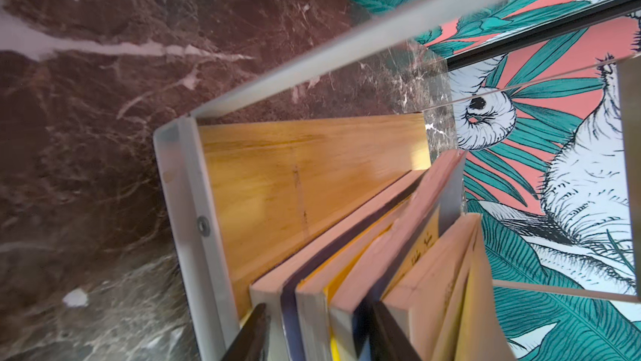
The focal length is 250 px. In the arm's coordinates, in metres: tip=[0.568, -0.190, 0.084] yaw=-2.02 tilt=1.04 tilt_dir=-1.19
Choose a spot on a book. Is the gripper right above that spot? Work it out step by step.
Book: at (273, 289)
Where the gripper would land: (314, 317)
Gap right in the picture ≈ -0.011 m
Gap up in the picture ≈ 0.009 m
Picture right, in the arm's axes = (cos(yaw), sin(yaw)) = (cos(-2.02), sin(-2.02)) = (-0.434, -0.901)
Picture up, in the arm's axes = (-sin(yaw), cos(yaw)) = (0.901, -0.434)
Move = gap right × picture right + gap up × picture up = -0.011 × (-0.434, -0.901) + 0.009 × (0.901, -0.434) = (0.013, 0.006) m
New position = tip + move = (0.568, -0.190) + (0.013, 0.006) = (0.581, -0.184) m
Length of the move = √(0.013² + 0.006²) = 0.014 m
Lined up (within 0.02 m)? 0.014 < 0.02, so yes
